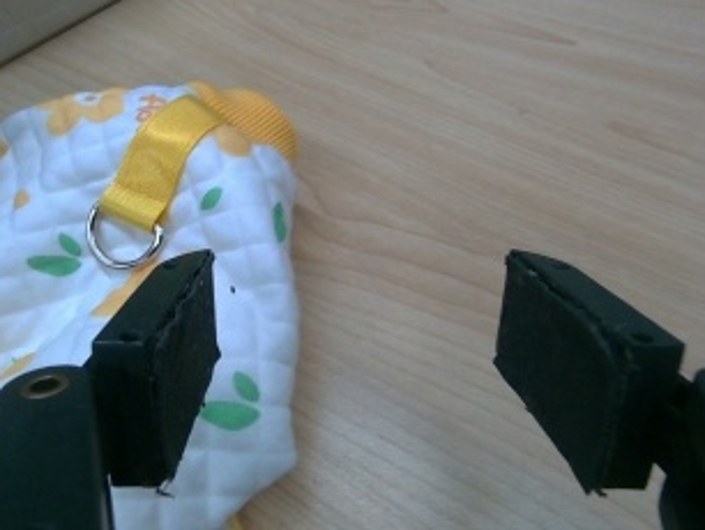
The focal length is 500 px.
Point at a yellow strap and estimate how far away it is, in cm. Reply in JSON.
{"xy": [137, 197], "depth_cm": 14.5}
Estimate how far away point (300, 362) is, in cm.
16.0
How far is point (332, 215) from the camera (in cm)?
19.6
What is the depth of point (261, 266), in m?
0.13
